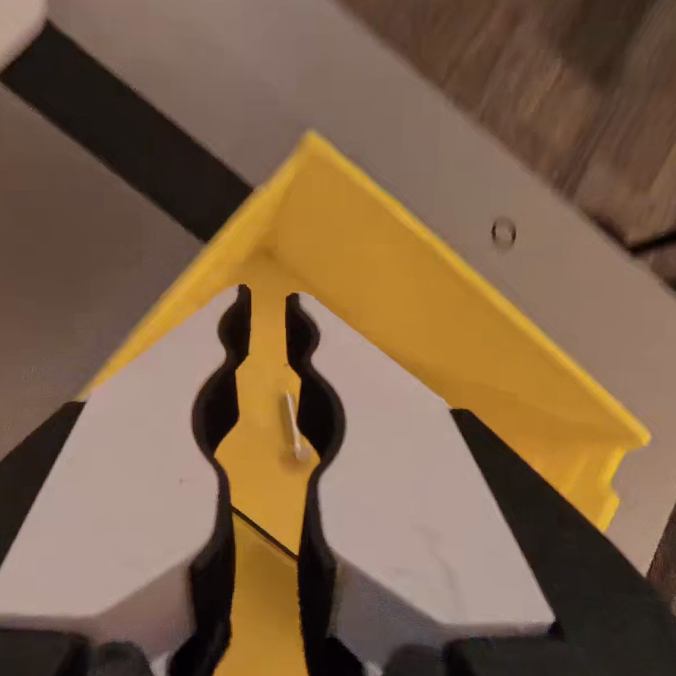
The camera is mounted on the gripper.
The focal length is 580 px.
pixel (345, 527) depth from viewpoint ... 7.5 cm
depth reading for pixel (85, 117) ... 31.5 cm
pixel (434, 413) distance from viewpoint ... 9.7 cm
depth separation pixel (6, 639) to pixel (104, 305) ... 24.6 cm
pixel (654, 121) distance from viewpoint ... 152.4 cm
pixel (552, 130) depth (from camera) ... 140.1 cm
